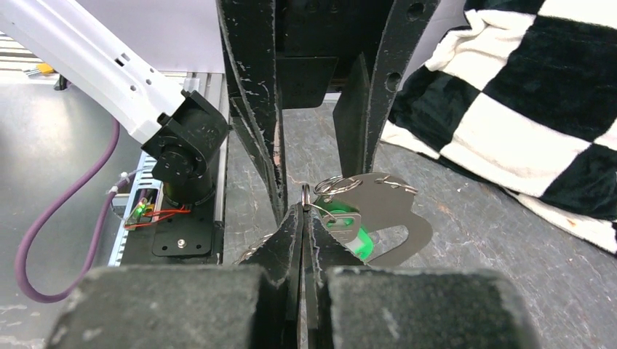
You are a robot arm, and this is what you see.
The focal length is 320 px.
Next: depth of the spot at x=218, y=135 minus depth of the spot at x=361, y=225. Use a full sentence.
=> Along the optical axis, the spot at x=218, y=135 is offset behind the spot at x=361, y=225 by 200 millimeters.
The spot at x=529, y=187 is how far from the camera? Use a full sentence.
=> The range from the camera to the spot at x=529, y=187 is 489 millimeters.
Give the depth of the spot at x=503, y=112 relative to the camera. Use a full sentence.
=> In this image, the depth of the spot at x=503, y=112 is roughly 468 millimeters.
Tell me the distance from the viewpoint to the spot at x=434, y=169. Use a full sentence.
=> The spot at x=434, y=169 sits 545 millimeters from the camera.
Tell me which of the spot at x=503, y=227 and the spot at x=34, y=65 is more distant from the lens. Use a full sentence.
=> Comparing the spot at x=34, y=65 and the spot at x=503, y=227, the more distant object is the spot at x=34, y=65.
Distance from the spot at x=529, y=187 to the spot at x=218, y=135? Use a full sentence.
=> Measured point to point, the spot at x=218, y=135 and the spot at x=529, y=187 are 472 millimeters apart.
